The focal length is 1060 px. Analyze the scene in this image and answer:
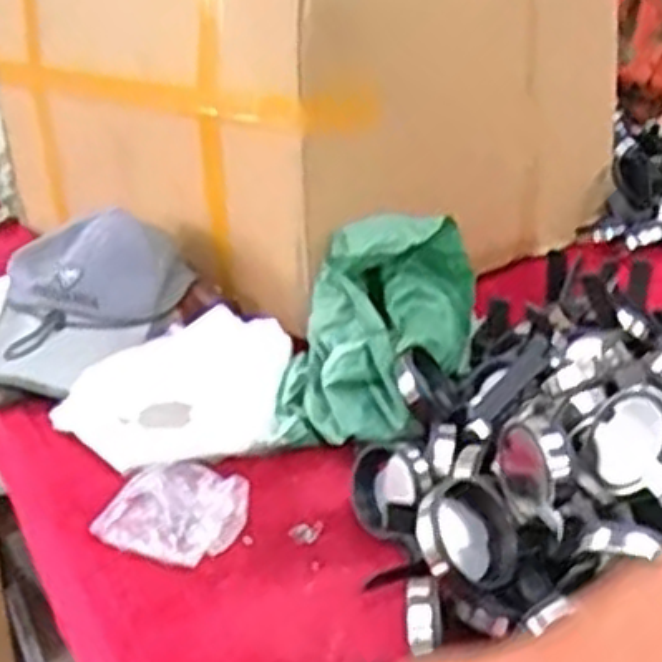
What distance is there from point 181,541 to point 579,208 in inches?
30.80

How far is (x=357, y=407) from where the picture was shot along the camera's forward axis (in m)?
0.86

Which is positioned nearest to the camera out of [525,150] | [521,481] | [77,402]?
[521,481]

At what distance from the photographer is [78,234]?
3.514 feet

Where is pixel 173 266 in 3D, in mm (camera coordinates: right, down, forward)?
(-160, -66, 1091)

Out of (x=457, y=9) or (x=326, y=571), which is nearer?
(x=326, y=571)

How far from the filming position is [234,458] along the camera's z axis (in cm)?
85.6

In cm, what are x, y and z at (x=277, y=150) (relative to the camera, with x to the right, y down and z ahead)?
(-5.1, -17.3, 102.3)

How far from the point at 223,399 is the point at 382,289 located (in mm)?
170

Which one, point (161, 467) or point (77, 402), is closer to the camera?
point (161, 467)

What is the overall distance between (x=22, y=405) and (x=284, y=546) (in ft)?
1.08

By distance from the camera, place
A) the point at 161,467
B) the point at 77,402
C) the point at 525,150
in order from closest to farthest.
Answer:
the point at 161,467
the point at 77,402
the point at 525,150

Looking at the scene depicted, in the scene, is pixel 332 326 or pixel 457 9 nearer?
pixel 332 326

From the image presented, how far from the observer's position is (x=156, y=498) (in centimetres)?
78.8

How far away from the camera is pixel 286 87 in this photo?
3.345 feet

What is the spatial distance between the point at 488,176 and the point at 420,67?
0.523ft

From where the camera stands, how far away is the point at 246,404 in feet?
2.93

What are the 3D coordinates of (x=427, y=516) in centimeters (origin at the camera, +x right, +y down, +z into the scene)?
(5.8, 11.2, 63.8)

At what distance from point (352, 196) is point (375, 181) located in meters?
0.04

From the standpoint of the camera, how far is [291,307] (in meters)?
1.12

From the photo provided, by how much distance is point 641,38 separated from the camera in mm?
1983

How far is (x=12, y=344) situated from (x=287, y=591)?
403mm

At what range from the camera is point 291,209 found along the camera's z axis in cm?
104.9
